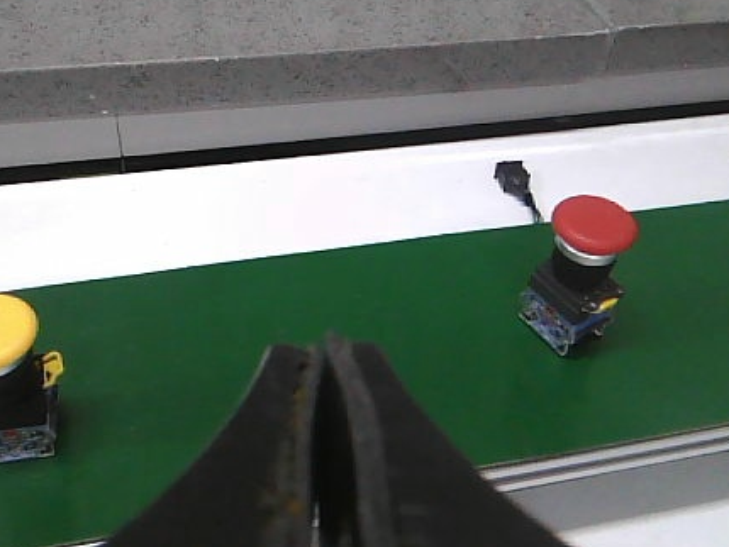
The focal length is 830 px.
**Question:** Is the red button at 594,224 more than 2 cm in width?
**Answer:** Yes.

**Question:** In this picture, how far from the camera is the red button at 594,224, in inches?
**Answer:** About 15.1 in from the camera.

